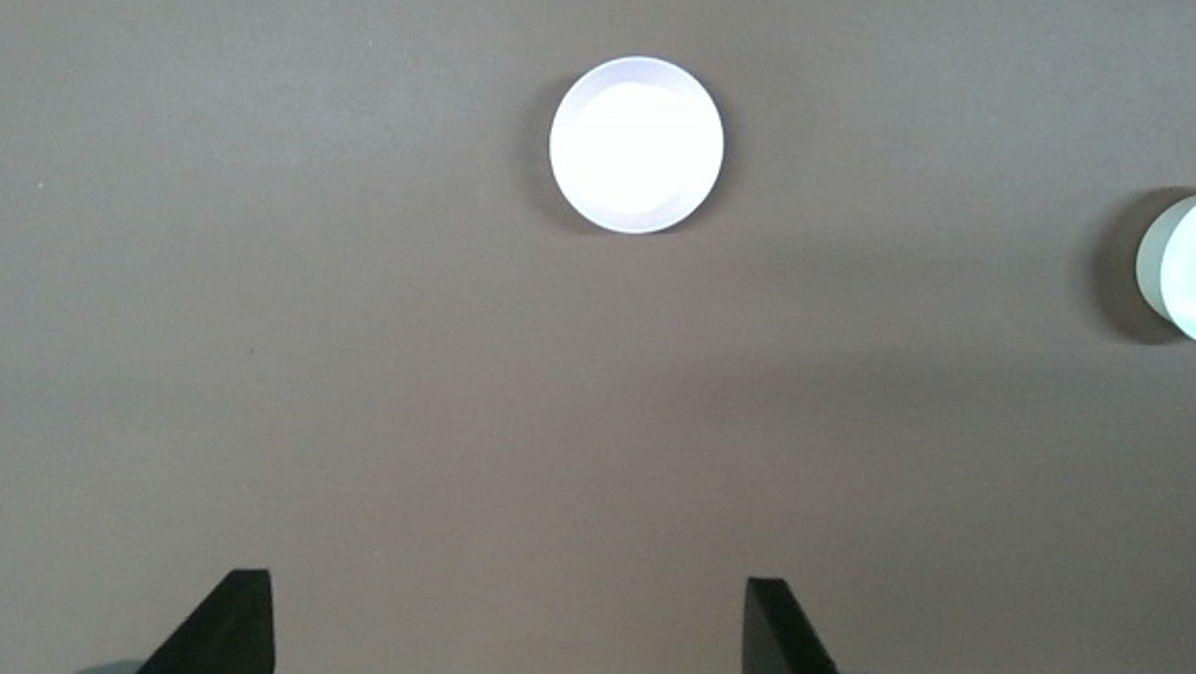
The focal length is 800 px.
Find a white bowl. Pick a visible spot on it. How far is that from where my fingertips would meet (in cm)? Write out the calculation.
Where the fingertips would meet: pixel (509, 624), depth ≈ 16.4 cm
White bowl: pixel (1184, 267), depth ≈ 55.1 cm
Forward = object depth - fingertip depth = 55.1 - 16.4 = 38.7 cm
Right of the fingertips ≈ 44.4 cm
Down from the fingertips ≈ -9.9 cm
Total distance = √(forward² + right² + down²) = √(38.7² + 44.4² + (-9.9)²) = 59.7 cm
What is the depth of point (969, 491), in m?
0.63
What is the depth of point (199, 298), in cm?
63.2
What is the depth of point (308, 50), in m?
0.60
